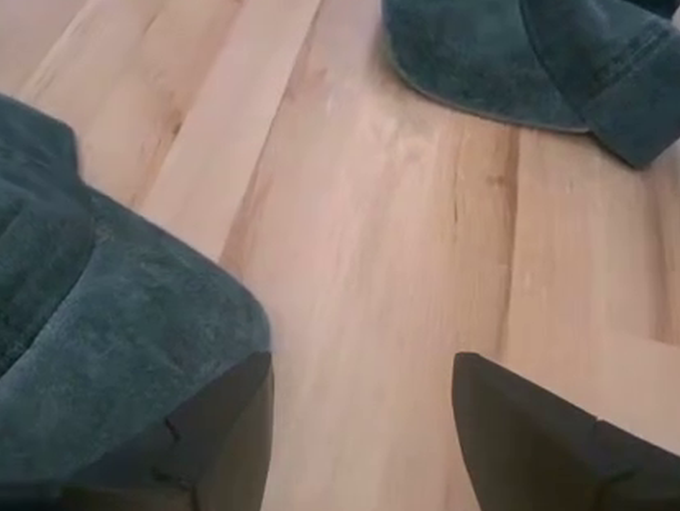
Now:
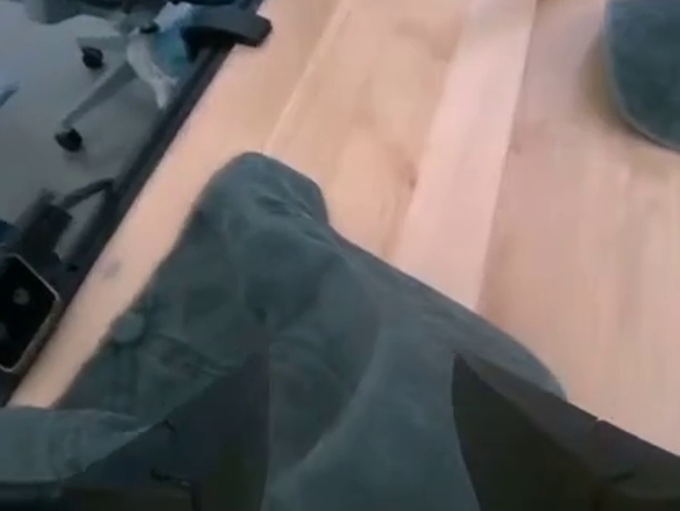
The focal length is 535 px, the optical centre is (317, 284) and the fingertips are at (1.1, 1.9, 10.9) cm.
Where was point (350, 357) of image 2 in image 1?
[28, 306]
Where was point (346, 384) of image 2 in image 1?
[22, 335]
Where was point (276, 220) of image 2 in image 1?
out of view
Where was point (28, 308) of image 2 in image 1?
out of view
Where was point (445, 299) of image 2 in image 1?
[182, 247]
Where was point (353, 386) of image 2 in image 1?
[31, 339]
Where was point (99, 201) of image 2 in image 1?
out of view
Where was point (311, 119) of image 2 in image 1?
[81, 59]
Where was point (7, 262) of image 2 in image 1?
out of view
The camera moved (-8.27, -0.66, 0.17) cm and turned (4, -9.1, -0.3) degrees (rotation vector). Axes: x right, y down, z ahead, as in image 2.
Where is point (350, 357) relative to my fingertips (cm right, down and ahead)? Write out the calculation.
Same point in image 1: (28, 306)
Lens distortion: small
With the camera's turn undone = (28, 306) rotated by (-4, 9.1, 0.3) degrees = (129, 340)
Disparity in x = 129 − 350 = -221 px
Pixels from centre = 129 − 317 = -188 px
Depth = (focal length × move right − pixels from centre × move ahead) ÷ disparity = (535 × (-8.27) − (-188) × 0.17) ÷ (-221) = (-4424.45 − (-31.96)) ÷ (-221) = -4392.49 ÷ (-221) = 19.9 cm
Right of the camera = (x − centre x) × depth ÷ focal length = (350 − 317) × 19.9 ÷ 535 = 1.2 cm
Down from the camera = (y − centre y) × depth ÷ focal length = (357 − 284) × 19.9 ÷ 535 = 2.7 cm
Offset = (right, down, depth) − fingertips = (1.2, 2.7, 19.9) − (1.1, 1.9, 10.9) = (0.1, 0.8, 9.0) cm
Would the fingertips close on that exact spot? no
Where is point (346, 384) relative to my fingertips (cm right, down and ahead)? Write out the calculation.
Same point in image 1: (22, 335)
Lens distortion: small
With the camera's turn undone = (22, 335) rotated by (-4, 9.1, 0.3) degrees = (122, 367)
Disparity in x = 122 − 346 = -224 px
Pixels from centre = 122 − 317 = -195 px
Depth = (focal length × move right − pixels from centre × move ahead) ÷ disparity = (535 × (-8.27) − (-195) × 0.17) ÷ (-224) = (-4424.45 − (-33.15)) ÷ (-224) = -4391.3 ÷ (-224) = 19.6 cm
Right of the camera = (x − centre x) × depth ÷ focal length = (346 − 317) × 19.6 ÷ 535 = 1.1 cm
Down from the camera = (y − centre y) × depth ÷ focal length = (384 − 284) × 19.6 ÷ 535 = 3.7 cm
Offset = (right, down, depth) − fingertips = (1.1, 3.7, 19.6) − (1.1, 1.9, 10.9) = (0.0, 1.8, 8.7) cm
Would the fingertips close on that exact spot? no
